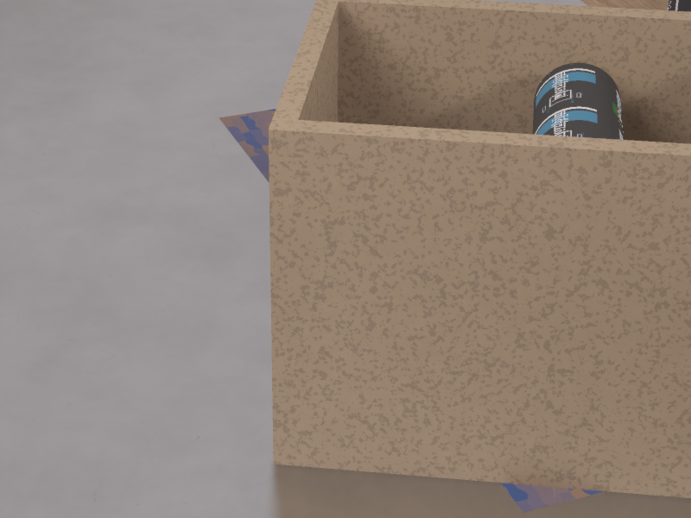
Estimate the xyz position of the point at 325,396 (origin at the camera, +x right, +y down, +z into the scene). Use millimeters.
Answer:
(-12, 79, 972)

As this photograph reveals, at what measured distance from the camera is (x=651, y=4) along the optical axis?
4.004 meters

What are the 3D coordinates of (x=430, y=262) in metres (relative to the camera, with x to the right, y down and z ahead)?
(0.046, 0.002, 0.919)

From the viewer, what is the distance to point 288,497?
975 millimetres

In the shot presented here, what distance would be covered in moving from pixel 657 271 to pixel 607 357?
61 mm

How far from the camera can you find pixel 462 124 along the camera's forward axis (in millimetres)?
1081

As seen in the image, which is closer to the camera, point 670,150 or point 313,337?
point 670,150

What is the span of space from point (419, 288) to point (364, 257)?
1.38 inches

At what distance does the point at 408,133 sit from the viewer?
0.888 metres

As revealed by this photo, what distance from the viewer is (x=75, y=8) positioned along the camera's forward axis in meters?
1.618

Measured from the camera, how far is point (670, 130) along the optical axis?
1.066m

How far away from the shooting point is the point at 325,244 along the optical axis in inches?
36.29

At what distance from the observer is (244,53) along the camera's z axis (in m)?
1.528

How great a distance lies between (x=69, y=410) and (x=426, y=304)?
0.832ft

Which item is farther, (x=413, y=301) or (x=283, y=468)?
(x=283, y=468)

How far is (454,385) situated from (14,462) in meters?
0.266

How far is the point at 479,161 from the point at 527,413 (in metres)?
0.162

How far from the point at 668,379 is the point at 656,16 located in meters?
0.235

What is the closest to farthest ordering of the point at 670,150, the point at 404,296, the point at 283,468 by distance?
the point at 670,150
the point at 404,296
the point at 283,468

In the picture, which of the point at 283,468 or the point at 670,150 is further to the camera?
the point at 283,468

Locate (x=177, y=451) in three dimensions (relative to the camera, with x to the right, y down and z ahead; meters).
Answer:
(-0.101, 0.116, 1.011)

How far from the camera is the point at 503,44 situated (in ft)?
3.445

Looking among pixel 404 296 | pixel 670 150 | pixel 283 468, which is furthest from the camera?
pixel 283 468
